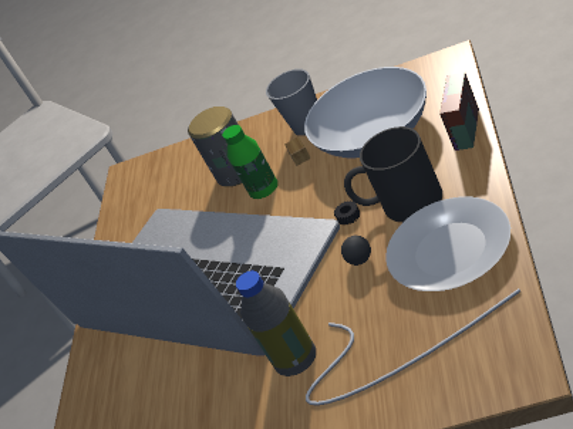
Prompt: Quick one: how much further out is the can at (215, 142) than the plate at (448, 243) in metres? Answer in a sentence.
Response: Seen from the camera, the can at (215, 142) lies further off than the plate at (448, 243) by about 0.23m.

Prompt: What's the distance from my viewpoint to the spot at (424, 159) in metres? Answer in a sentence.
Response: From the lens, the spot at (424, 159) is about 1.37m away.

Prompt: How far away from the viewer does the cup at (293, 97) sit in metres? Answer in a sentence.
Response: In this image, the depth of the cup at (293, 97) is roughly 1.60m.

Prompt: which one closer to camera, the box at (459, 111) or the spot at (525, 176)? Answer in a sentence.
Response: Between the box at (459, 111) and the spot at (525, 176), the one more in the foreground is the box at (459, 111).

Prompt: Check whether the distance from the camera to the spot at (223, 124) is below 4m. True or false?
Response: True.

